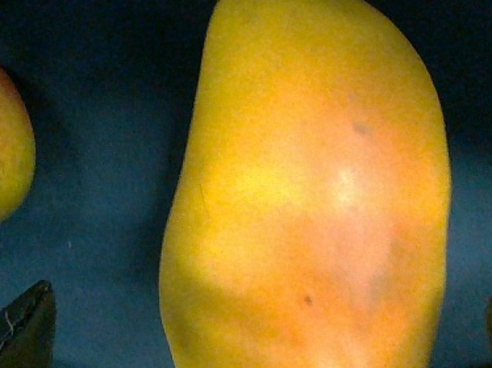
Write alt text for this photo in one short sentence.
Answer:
A close-up of a yellow-orange mango on a dark blue surface, with part of another fruit at the left edge.
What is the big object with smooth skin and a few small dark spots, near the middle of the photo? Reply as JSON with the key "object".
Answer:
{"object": "mango"}
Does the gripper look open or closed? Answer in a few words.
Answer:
It looks open.
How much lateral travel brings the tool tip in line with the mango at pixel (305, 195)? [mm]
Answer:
7 mm right.
